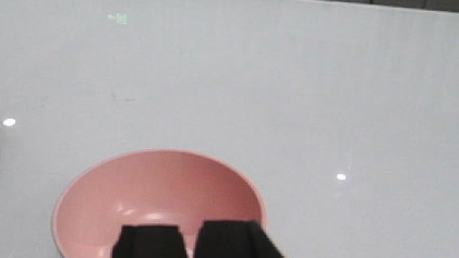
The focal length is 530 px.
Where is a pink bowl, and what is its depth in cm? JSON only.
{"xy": [184, 189], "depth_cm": 40.9}
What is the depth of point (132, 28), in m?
0.763
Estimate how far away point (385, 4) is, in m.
1.160
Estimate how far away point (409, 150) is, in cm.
50.1
